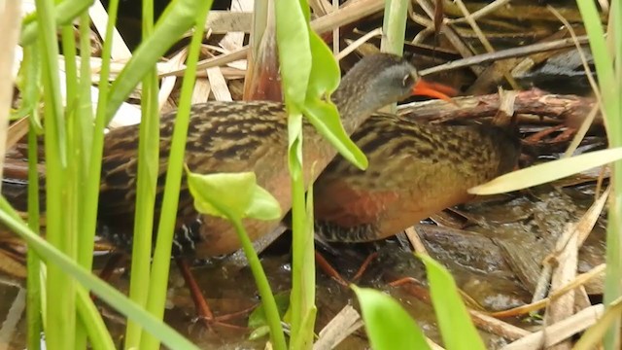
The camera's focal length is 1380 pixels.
Q: how wide the bird at pixel column 244, row 153 is in centimeters? Format: JSON
A: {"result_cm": 6.7}
Q: the depth at the bird at pixel column 244, row 153 in centimeters? Format: JSON
A: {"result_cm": 68.6}
